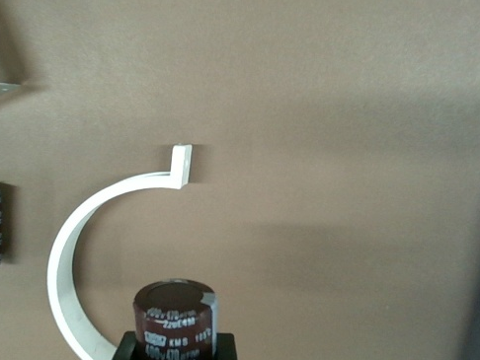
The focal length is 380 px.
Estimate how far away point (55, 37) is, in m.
0.23
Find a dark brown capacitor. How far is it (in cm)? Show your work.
Pixel: (173, 328)
Endpoints: (139, 355), (214, 352)
Size in the image = sqrt((214 - 139)^2 + (355 - 352)^2) = 75 px
Physical size ≈ 2.7 cm
Depth = focal length * physical size / size in the image = 380 * 2.7 / 75 = 13.7 cm
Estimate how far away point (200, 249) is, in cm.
26.4
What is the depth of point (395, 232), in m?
0.25
